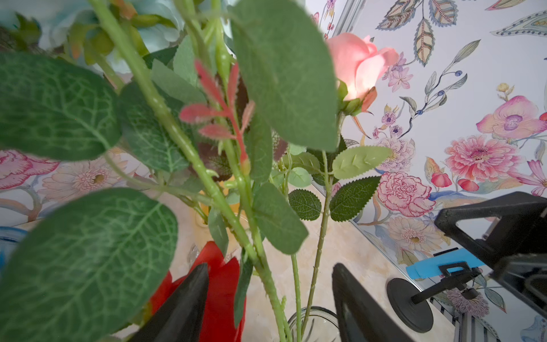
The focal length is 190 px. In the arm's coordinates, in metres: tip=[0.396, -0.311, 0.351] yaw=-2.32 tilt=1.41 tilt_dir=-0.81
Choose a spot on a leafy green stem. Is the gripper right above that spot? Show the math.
Leafy green stem: pixel (327, 177)
Going straight down, the gripper lands at: (271, 275)
Error right in the picture ≈ 0.053 m
Error up in the picture ≈ 0.088 m
Picture right, in the arm's axes = (cos(yaw), sin(yaw)) = (cos(-2.32), sin(-2.32)) = (-0.681, -0.732)
Picture up, in the arm's axes = (-sin(yaw), cos(yaw)) = (0.732, -0.681)
Move = error right * picture right + error up * picture up = 0.053 * (-0.681, -0.732) + 0.088 * (0.732, -0.681) = (0.028, -0.099) m
Goal = tip + move = (0.396, -0.311) + (0.028, -0.099) = (0.424, -0.410) m
Length of the move = sqrt(0.028^2 + (-0.099)^2) = 0.103 m
Lined up (within 0.02 m)? 0.103 >= 0.02, so no
